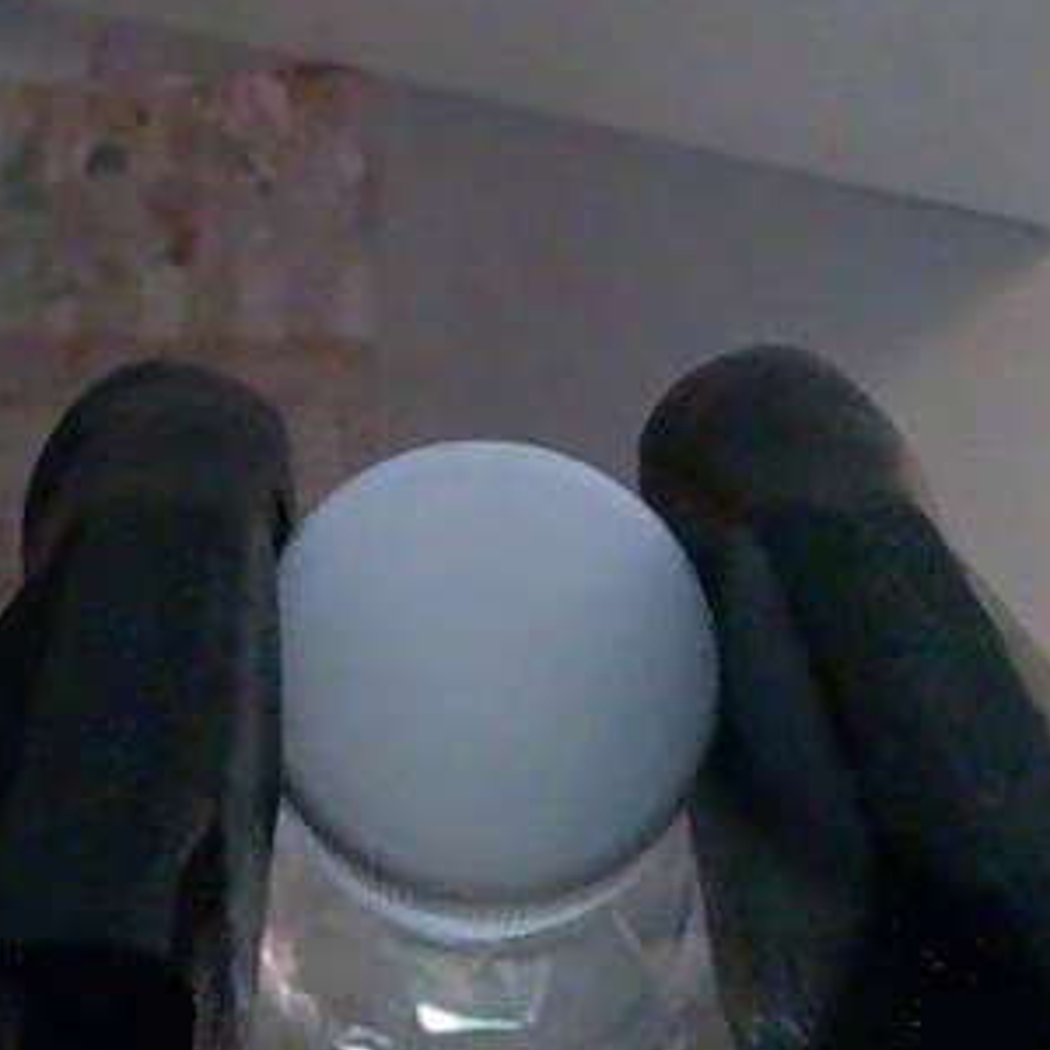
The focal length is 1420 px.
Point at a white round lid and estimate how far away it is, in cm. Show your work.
Location: (495, 621)
Edges: (498, 442), (498, 901)
Span in pixels = 901 − 442 = 459 px
Real span ≈ 2.7 cm
Distance from the camera = focal length × real span ÷ span in pixels = 1420 × 2.7 ÷ 459 = 8.4 cm
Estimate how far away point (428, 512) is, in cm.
8.6
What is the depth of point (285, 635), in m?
0.082
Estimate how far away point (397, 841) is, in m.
0.077
